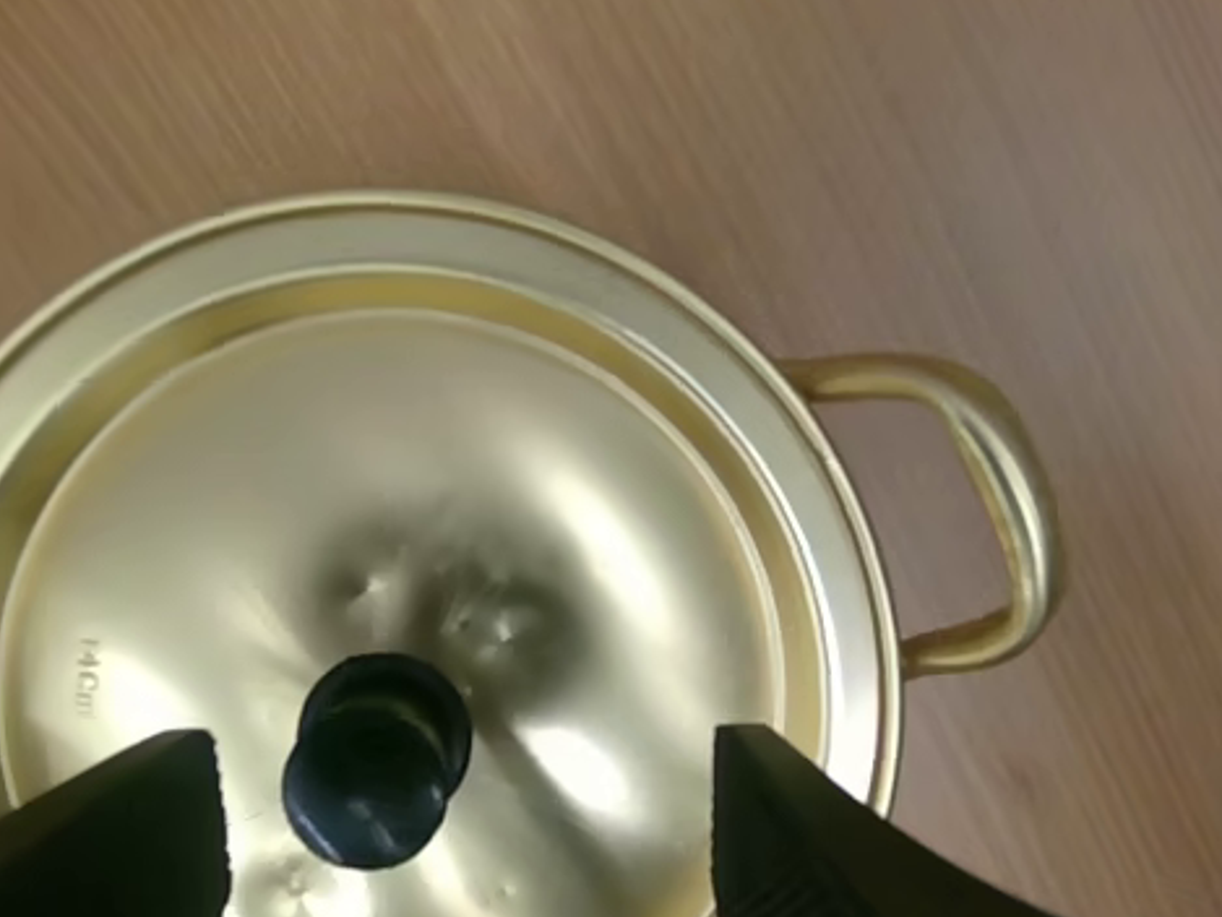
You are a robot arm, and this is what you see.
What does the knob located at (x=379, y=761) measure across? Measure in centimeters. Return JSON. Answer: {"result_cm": 2.4}
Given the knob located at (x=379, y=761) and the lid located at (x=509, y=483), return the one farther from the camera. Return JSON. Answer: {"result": "lid"}
